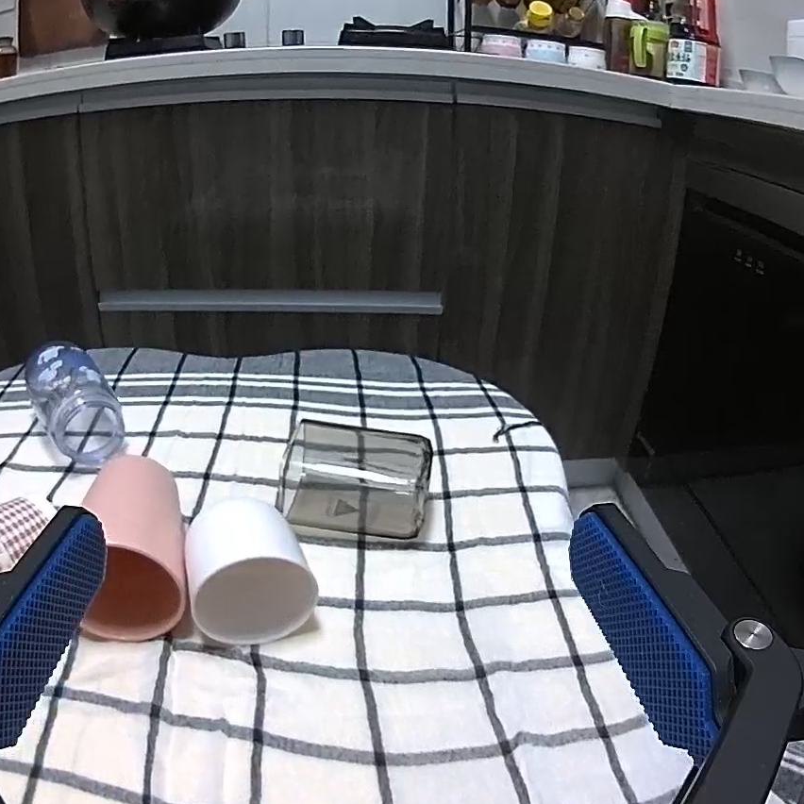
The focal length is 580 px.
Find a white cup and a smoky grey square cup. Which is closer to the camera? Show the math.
White cup: at (247, 573), depth ~ 26.6 cm
Smoky grey square cup: at (355, 475), depth ~ 35.7 cm
Depths: 26.6 < 35.7
Closer: white cup
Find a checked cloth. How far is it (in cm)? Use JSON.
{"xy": [328, 757], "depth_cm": 22.2}
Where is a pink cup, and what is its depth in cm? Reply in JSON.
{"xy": [135, 546], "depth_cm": 26.2}
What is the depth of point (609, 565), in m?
0.091
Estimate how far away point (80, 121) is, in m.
0.802
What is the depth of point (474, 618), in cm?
30.0
